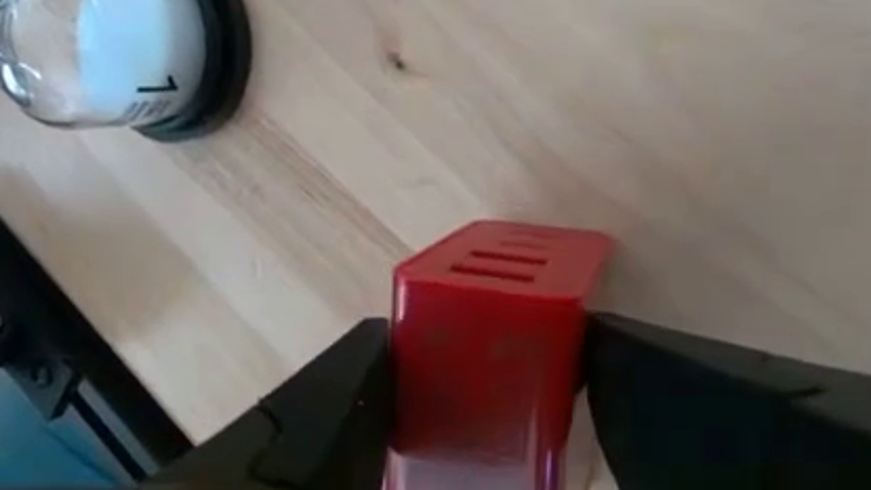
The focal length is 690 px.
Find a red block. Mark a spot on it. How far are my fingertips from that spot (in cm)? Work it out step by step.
Where the fingertips would meet: pixel (497, 348), depth ~ 10.9 cm
Red block: pixel (484, 392), depth ~ 9.3 cm
Ahead = object depth - fingertip depth = 9.3 - 10.9 = -1.6 cm
Right of the fingertips ~ -0.3 cm
Down from the fingertips ~ 0.3 cm
Distance = sqrt(ahead**2 + right**2 + down**2) = sqrt((-1.6)**2 + (-0.3)**2 + 0.3**2) = 1.7 cm
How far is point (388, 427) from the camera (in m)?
0.096
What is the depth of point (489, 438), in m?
0.094
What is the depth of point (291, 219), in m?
0.160
